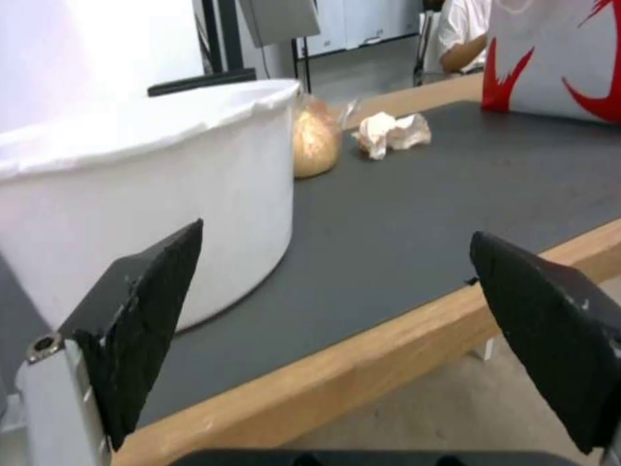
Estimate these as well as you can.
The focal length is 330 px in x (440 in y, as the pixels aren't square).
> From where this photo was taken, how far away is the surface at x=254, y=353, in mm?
About 174 millimeters.
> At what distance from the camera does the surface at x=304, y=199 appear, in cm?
About 33.2 centimeters.
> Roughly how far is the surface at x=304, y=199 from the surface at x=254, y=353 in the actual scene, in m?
About 0.176 meters.
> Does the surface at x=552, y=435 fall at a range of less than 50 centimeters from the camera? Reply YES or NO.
NO.
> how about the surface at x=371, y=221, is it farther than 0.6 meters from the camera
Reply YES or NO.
NO.
